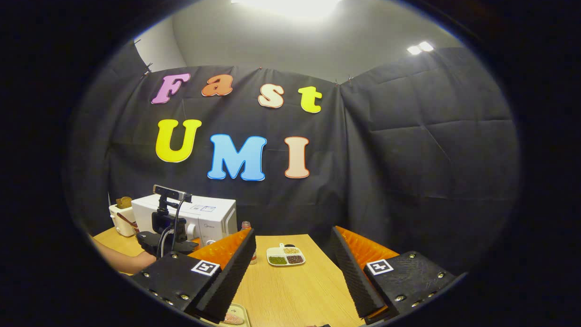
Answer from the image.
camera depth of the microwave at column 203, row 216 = 39.6 centimeters.
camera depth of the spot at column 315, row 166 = 97.1 centimeters.
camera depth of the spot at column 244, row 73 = 95.8 centimeters.
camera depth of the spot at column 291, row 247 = 63.3 centimeters.
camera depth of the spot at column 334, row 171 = 95.1 centimeters.
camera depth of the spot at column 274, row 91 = 98.1 centimeters.
